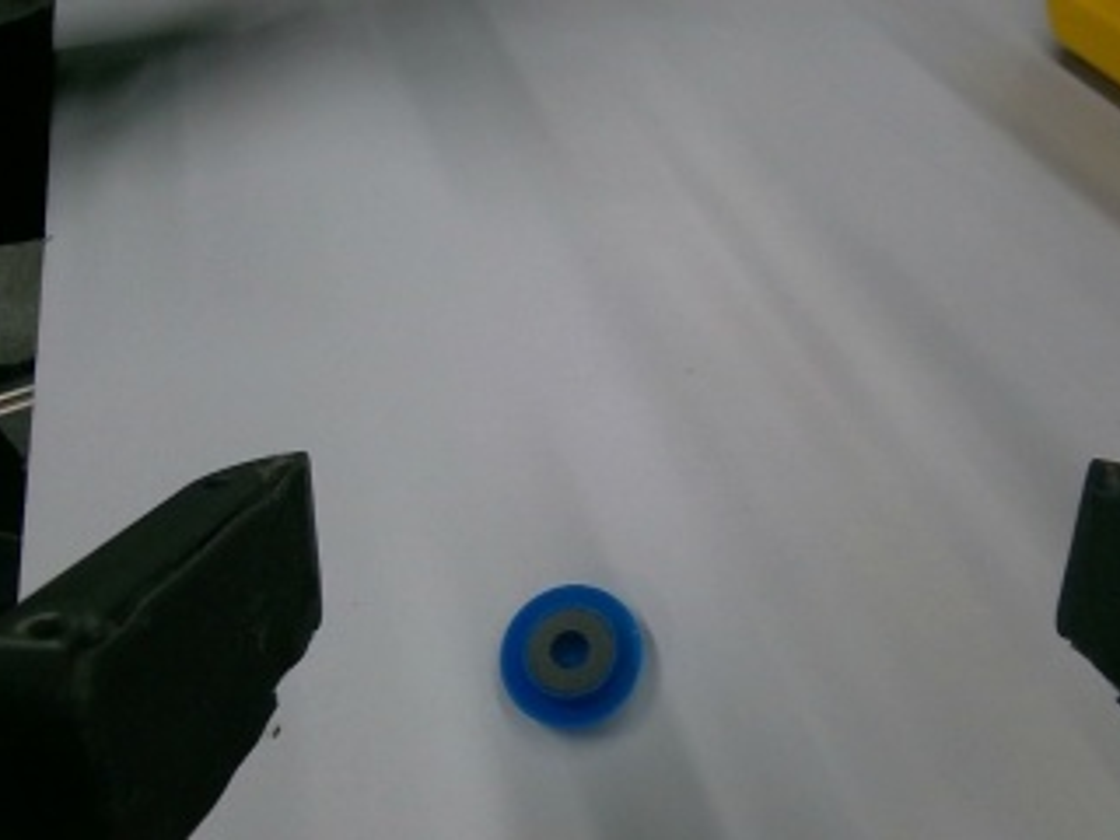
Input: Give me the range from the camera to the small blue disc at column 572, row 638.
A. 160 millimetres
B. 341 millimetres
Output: A
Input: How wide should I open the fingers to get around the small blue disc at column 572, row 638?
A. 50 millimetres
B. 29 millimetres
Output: B
